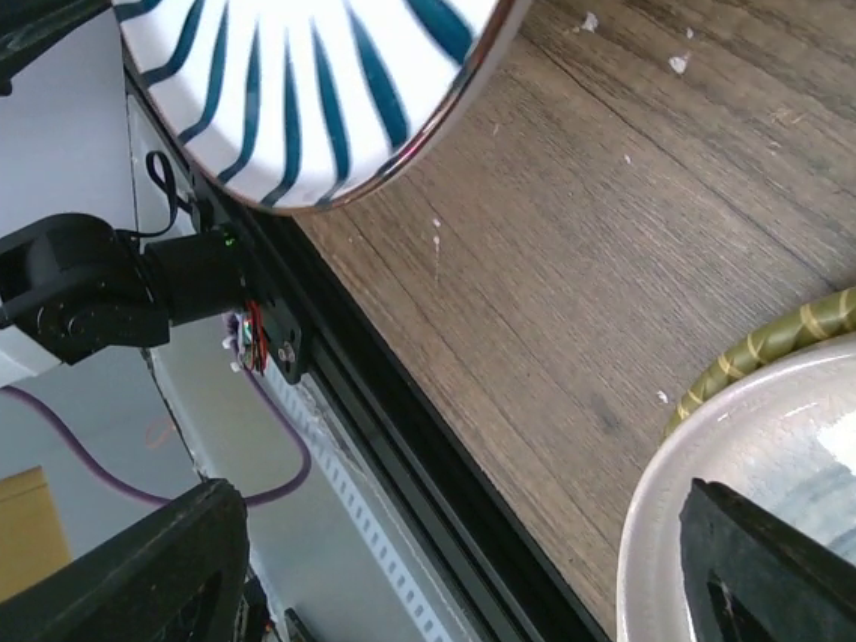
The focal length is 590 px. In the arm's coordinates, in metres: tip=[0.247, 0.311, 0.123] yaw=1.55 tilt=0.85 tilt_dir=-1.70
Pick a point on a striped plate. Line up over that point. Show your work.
Striped plate: at (303, 66)
Spot straight below the gripper: (715, 366)
Error right in the picture ~ -0.103 m
Error up in the picture ~ 0.071 m
Picture right, in the arm's axes = (cos(yaw), sin(yaw)) = (cos(1.55), sin(1.55)) = (0.021, 1.000)
Picture up, in the arm's axes = (-sin(yaw), cos(yaw)) = (-1.000, 0.021)
Move = error right * picture right + error up * picture up = -0.103 * (0.021, 1.000) + 0.071 * (-1.000, 0.021) = (-0.073, -0.102) m
Goal = tip + move = (0.247, 0.311) + (-0.073, -0.102) = (0.174, 0.209) m
Distance to move = sqrt((-0.073)**2 + (-0.102)**2) = 0.125 m
Lined up before moving (within 0.02 m)? 0.125 >= 0.02, so no
